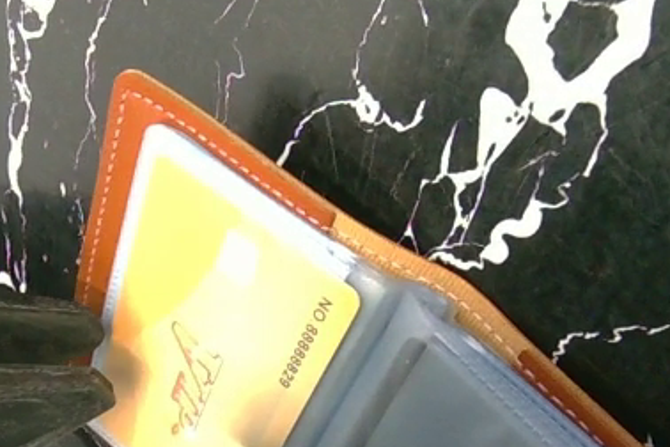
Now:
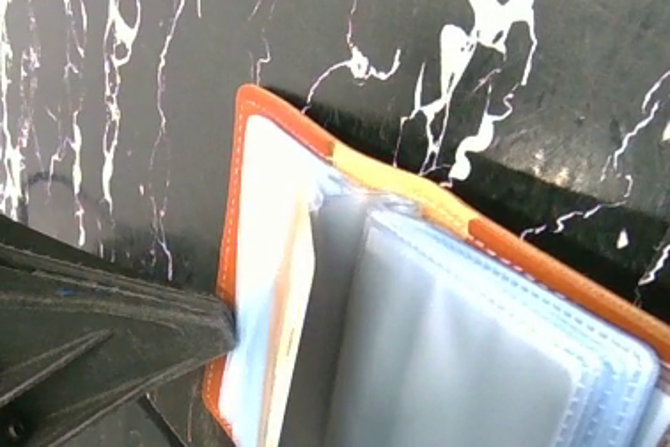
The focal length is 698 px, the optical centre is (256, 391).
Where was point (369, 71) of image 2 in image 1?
[381, 118]
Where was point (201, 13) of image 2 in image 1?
[147, 0]
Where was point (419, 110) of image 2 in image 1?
[445, 176]
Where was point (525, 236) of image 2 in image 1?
[571, 339]
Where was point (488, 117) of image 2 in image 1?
[536, 203]
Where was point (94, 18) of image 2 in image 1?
out of view
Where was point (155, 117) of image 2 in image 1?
[81, 110]
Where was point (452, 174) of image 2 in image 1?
[485, 255]
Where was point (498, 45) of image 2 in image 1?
[557, 124]
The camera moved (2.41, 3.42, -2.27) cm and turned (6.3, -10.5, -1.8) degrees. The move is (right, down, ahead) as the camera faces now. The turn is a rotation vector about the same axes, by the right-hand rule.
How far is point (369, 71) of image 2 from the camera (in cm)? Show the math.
In image 1: (381, 118)
Lens distortion: small
With the camera's turn undone = (381, 118) rotated by (-6.3, 10.5, 1.8) degrees = (520, 198)
Parallax in x = 520 - 369 = 151 px
Pixels from centre = 520 - 256 = 264 px
Depth = (focal length * move right - pixels from centre * move ahead) / parallax = (698 * 2.41 - 264 * (-2.27)) / 151 = (1682.18 - (-599.28)) / 151 = 2281.46 / 151 = 15.1 cm
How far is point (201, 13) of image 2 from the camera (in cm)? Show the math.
In image 1: (147, 0)
Lens distortion: small
With the camera's turn undone = (147, 0) rotated by (-6.3, 10.5, 1.8) degrees = (289, 98)
Parallax in x = 289 - 201 = 88 px
Pixels from centre = 289 - 256 = 33 px
Depth = (focal length * move right - pixels from centre * move ahead) / parallax = (698 * 2.41 - 33 * (-2.27)) / 88 = (1682.18 - (-74.91)) / 88 = 1757.09 / 88 = 20.0 cm
